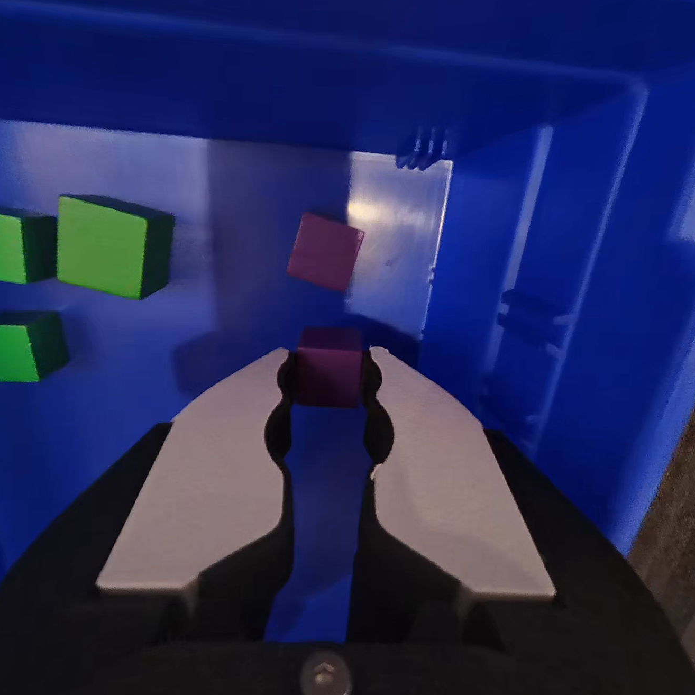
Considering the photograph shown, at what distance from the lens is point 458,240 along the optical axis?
144 mm

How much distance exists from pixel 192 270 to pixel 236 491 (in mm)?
102

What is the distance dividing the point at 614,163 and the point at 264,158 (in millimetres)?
102

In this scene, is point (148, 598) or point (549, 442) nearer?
point (148, 598)

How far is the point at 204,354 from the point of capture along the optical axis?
0.16 m

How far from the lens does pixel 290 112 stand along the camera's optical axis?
0.11 m

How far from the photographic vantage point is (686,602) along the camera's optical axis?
1.30 metres

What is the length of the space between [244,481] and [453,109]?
91mm

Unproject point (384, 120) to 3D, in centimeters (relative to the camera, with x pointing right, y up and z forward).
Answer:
(0.9, 5.6, 11.2)

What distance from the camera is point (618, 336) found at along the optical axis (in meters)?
0.08

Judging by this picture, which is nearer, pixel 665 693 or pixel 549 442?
pixel 665 693

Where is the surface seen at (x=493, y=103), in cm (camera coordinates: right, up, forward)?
(3.0, 5.0, 9.5)

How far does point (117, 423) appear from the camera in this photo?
17.0 centimetres

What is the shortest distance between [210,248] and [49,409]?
0.10 metres

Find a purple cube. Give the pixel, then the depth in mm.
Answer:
(327, 367), 128 mm

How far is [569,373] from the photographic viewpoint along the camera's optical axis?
9.1 cm

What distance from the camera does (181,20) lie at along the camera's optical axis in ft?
0.23

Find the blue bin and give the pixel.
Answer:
(315, 15)

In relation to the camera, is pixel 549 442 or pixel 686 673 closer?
pixel 686 673
